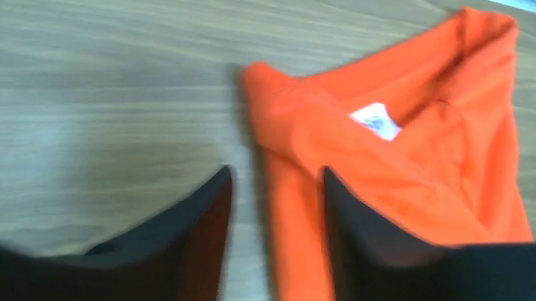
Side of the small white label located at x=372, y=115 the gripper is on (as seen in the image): left
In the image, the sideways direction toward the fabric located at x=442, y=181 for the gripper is right.
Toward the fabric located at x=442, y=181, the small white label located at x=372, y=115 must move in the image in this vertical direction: down.
